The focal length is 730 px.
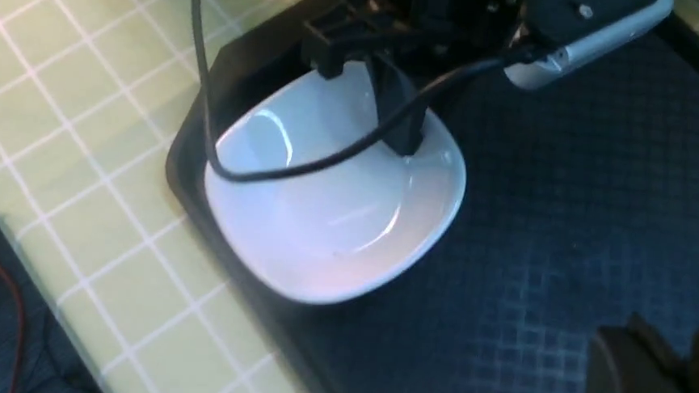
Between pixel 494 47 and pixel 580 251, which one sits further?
pixel 580 251

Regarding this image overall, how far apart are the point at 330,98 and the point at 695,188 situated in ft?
0.688

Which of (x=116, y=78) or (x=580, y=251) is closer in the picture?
(x=580, y=251)

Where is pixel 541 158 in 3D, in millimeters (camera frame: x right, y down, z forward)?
(111, -22, 417)

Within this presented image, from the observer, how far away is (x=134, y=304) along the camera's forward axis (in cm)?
40.6

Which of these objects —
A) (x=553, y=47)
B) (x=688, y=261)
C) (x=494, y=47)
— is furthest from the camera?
(x=688, y=261)

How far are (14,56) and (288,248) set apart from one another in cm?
23.2

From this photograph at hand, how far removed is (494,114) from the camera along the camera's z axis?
43.1cm

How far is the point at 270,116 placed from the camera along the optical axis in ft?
1.337

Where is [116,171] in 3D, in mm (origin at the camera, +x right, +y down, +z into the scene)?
(-136, -15, 440)

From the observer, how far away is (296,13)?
0.437 meters

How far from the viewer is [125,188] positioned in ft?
1.428

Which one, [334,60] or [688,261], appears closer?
[334,60]

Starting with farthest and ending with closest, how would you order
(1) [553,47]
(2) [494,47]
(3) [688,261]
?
(3) [688,261] > (2) [494,47] > (1) [553,47]

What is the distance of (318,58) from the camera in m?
0.333

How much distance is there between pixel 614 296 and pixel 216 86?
249 mm

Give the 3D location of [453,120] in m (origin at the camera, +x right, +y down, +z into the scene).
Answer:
(0.062, -0.045, 0.432)

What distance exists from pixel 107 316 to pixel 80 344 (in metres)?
0.019

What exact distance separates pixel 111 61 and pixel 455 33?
24.1 centimetres

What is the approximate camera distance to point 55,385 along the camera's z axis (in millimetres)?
1110

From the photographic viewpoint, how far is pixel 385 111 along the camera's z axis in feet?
1.209

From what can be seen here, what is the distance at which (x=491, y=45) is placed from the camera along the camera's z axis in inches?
13.09

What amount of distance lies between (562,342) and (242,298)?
171 mm
